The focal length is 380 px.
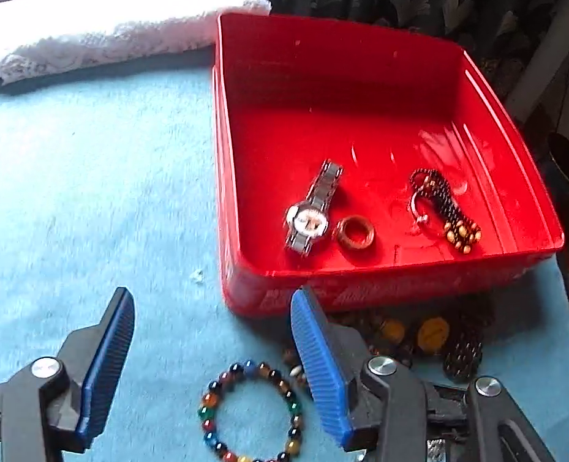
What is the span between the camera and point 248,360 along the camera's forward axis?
0.695ft

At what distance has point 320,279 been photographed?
180 mm

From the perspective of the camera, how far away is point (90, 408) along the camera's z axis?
0.064 metres

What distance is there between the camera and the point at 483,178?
1.068 ft

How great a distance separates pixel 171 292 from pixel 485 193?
290 millimetres

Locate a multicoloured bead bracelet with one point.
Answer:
(250, 418)

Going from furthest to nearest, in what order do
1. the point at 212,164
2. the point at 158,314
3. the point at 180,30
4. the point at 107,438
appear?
the point at 180,30 → the point at 212,164 → the point at 158,314 → the point at 107,438

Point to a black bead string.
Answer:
(448, 205)

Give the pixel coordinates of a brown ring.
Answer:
(354,232)

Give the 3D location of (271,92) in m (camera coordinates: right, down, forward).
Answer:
(-0.010, -0.125, 0.325)

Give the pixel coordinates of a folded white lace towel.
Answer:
(102, 25)

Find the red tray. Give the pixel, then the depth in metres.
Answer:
(335, 75), 0.346 metres

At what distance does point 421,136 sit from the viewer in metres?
0.341

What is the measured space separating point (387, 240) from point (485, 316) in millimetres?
101

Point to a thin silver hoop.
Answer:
(419,207)

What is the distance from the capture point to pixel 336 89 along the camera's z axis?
34.5 centimetres

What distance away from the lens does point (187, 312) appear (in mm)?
219

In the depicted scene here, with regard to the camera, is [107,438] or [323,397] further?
[107,438]

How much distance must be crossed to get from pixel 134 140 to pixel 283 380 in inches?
8.13

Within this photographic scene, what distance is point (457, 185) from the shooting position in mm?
321

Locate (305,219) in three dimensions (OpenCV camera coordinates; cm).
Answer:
(1.5, -0.7, 25.8)

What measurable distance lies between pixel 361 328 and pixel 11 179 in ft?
0.906

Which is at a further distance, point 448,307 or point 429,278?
point 448,307
